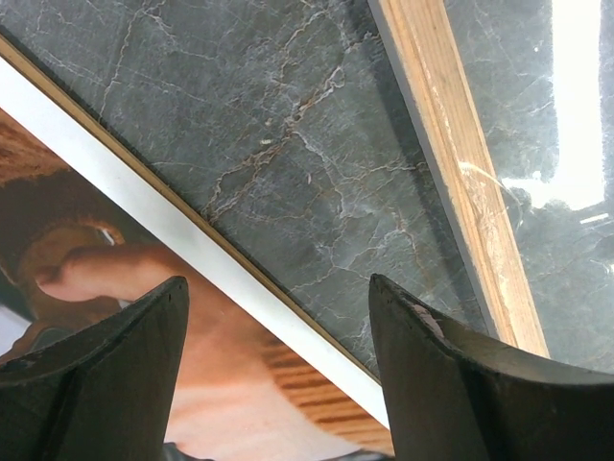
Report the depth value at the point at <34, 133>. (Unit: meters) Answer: 0.149 m
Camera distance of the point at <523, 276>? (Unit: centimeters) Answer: 17.7 cm
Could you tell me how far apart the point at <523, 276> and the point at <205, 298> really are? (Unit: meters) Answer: 0.135 m
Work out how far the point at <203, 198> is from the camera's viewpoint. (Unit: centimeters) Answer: 16.6 cm
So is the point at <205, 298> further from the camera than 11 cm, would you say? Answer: yes
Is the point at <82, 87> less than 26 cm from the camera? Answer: yes
